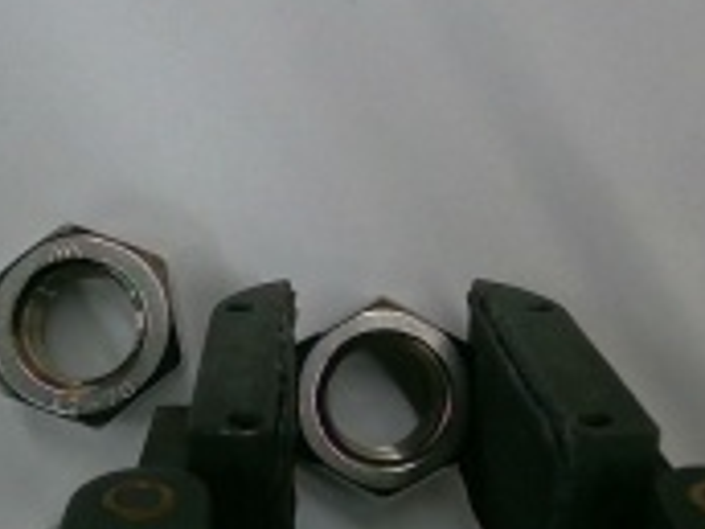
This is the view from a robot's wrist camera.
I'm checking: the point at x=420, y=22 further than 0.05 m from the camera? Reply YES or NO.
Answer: YES.
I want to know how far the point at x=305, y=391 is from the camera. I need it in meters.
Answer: 0.089 m.
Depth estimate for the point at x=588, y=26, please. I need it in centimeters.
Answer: 12.3 cm.
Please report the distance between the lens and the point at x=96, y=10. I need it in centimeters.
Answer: 11.5 cm.
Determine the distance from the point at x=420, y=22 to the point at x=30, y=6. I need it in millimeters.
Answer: 51 mm.
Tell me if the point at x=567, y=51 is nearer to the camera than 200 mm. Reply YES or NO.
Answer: YES.
